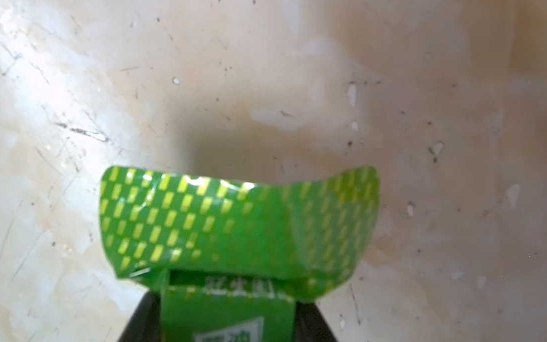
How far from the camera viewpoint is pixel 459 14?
0.120 metres

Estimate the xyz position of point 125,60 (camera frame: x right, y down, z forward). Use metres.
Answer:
(-0.048, -0.033, 0.099)

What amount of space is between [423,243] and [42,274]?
14.7 centimetres

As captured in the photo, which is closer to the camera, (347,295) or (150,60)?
(150,60)

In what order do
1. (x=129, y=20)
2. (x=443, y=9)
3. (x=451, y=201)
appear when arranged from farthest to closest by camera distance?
(x=451, y=201)
(x=443, y=9)
(x=129, y=20)

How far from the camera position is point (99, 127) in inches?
4.11

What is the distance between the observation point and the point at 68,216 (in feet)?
0.370

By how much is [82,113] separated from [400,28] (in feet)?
0.362

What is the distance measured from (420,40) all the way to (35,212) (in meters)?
0.145

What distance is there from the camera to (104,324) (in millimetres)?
131

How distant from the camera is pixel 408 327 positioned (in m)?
0.164

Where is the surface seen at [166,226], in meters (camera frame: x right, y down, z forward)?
(-0.023, 0.010, 0.069)

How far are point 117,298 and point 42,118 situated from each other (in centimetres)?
6.9

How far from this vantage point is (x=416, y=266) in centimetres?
15.3

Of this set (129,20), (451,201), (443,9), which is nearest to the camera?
(129,20)

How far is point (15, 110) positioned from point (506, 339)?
218 mm

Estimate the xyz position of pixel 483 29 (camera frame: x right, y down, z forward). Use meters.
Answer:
(0.072, -0.047, 0.123)

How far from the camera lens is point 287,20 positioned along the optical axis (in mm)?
107

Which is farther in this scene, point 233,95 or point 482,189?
point 482,189

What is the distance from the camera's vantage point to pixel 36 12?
0.289 feet

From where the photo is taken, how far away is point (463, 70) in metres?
0.127
